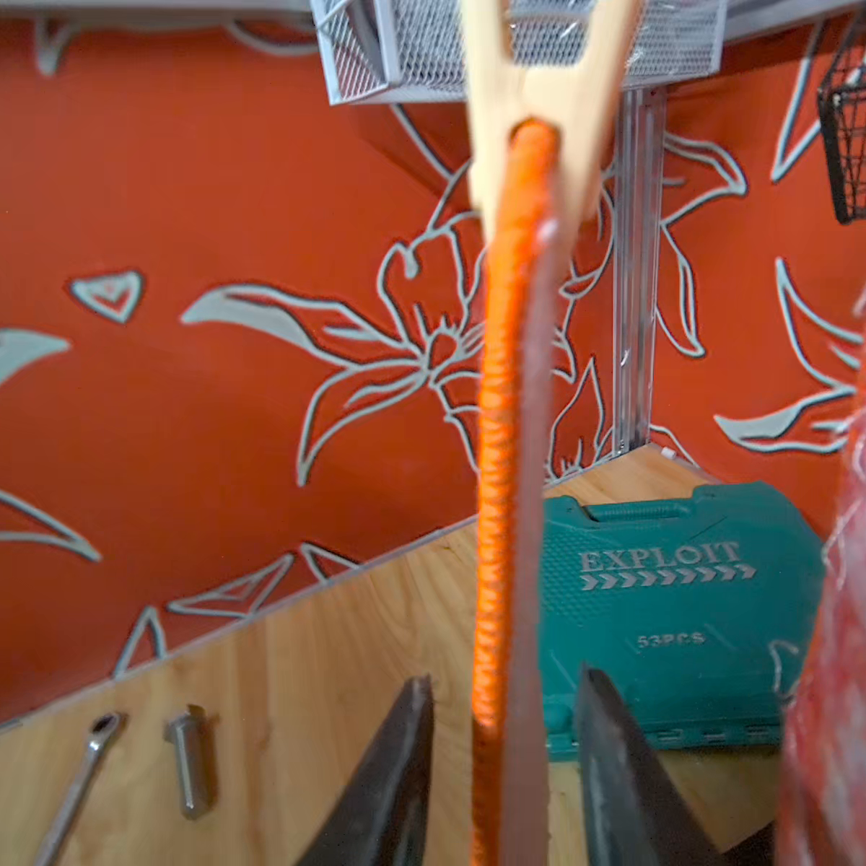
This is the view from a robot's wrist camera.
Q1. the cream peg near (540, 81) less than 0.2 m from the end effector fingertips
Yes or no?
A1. Yes

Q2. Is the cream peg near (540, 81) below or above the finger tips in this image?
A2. In the image, the cream peg near (540, 81) is above the finger tips.

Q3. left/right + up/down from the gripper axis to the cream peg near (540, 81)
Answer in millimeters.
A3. It's 4 mm right and 97 mm up in the gripper's frame.

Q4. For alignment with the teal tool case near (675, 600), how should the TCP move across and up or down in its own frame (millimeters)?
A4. Move 110 mm right and 152 mm down.

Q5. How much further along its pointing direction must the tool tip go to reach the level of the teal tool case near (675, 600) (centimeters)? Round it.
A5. Roughly 17 cm.

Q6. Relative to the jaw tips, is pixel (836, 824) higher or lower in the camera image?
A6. In the camera image, pixel (836, 824) appears lower than the jaw tips.

